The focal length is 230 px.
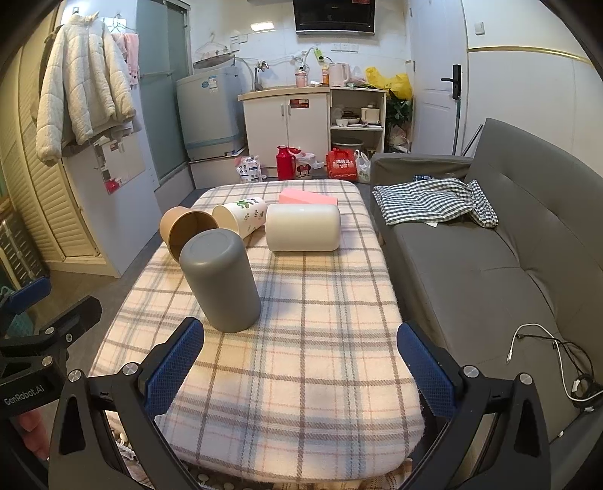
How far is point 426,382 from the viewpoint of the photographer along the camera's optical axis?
72 mm

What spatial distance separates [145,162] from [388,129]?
2.09 m

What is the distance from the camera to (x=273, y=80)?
70.42 inches

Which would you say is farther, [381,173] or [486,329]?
[381,173]

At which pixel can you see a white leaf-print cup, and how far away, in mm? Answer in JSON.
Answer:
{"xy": [241, 215], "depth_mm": 350}

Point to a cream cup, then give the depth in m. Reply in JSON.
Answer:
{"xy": [303, 225], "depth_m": 0.316}

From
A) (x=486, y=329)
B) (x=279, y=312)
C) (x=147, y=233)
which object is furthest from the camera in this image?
(x=147, y=233)

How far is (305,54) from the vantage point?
1.61 meters

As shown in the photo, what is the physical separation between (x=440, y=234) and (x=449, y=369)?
2.590 ft

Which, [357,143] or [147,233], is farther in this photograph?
[357,143]

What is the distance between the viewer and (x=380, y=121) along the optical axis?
1765 millimetres

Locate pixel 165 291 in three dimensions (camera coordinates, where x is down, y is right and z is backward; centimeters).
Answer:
(5.8, -20.4, -30.2)

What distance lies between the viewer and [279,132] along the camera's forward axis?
1.78 meters

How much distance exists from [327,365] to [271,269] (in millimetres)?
162

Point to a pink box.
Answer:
(307, 198)

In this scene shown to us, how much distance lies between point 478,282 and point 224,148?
1989mm

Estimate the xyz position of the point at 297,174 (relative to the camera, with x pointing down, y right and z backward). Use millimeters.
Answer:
(-617, -32, -1762)

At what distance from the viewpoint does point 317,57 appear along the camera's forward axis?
5.328 ft

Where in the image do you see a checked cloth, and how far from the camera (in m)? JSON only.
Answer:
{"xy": [433, 205], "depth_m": 0.801}

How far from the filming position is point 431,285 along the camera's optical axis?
0.55 m

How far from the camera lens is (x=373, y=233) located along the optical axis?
0.39 m

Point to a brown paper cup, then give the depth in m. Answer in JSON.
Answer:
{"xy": [187, 230], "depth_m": 0.372}

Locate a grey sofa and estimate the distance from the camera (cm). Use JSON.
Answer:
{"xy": [490, 245], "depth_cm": 65.2}
